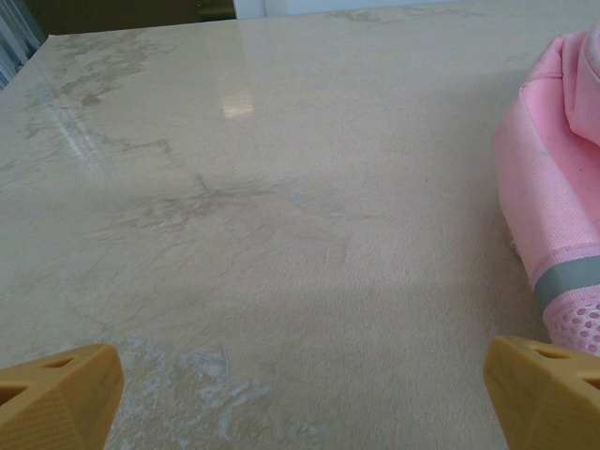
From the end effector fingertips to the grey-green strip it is 9 centimeters.
